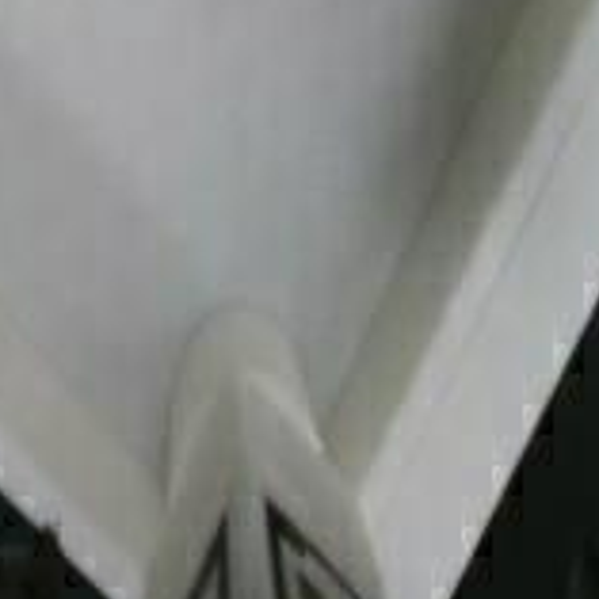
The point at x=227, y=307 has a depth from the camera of 15cm.
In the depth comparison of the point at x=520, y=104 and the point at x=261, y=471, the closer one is the point at x=261, y=471.
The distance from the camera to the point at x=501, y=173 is 13cm.
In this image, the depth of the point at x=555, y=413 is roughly 17cm.
